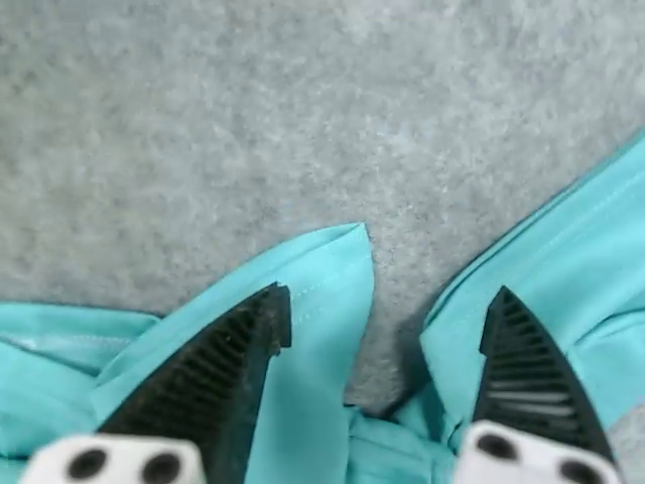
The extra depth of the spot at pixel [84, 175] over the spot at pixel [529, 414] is 6.0 centimetres.
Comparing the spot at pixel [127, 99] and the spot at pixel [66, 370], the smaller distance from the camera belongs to the spot at pixel [127, 99].
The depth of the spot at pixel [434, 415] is 19.2 centimetres.
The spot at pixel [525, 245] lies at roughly 16.9 centimetres from the camera.
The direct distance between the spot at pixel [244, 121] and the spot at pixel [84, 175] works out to 5.3 centimetres.
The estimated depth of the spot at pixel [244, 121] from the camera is 14.3 centimetres.
